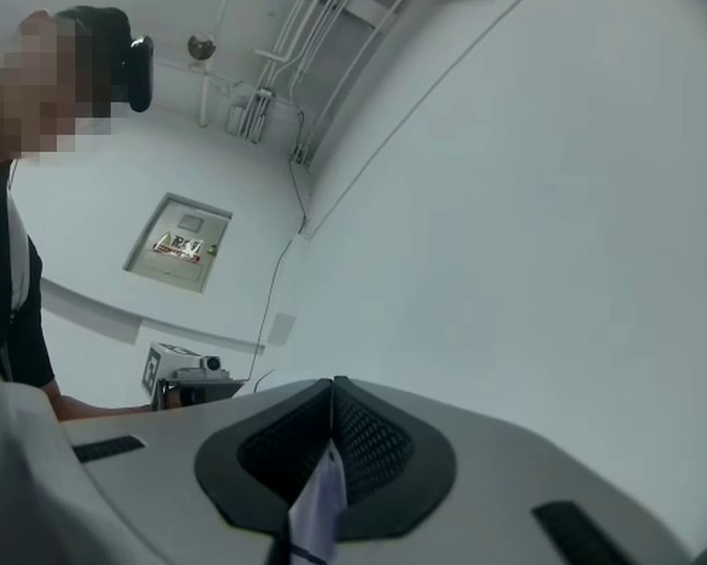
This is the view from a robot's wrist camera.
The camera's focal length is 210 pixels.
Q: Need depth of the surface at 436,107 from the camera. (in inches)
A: The surface at 436,107 lies at roughly 21.5in from the camera.
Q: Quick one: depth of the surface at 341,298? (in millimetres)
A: The camera is separated from the surface at 341,298 by 741mm.
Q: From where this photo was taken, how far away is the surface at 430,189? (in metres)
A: From where the picture was taken, the surface at 430,189 is about 0.509m away.
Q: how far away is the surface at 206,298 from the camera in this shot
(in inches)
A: The surface at 206,298 sits 37.9in from the camera.
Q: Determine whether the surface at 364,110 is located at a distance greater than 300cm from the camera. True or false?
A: False.
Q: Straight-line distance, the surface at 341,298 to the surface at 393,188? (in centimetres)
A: The 3D distance between the surface at 341,298 and the surface at 393,188 comes to 40.9cm.
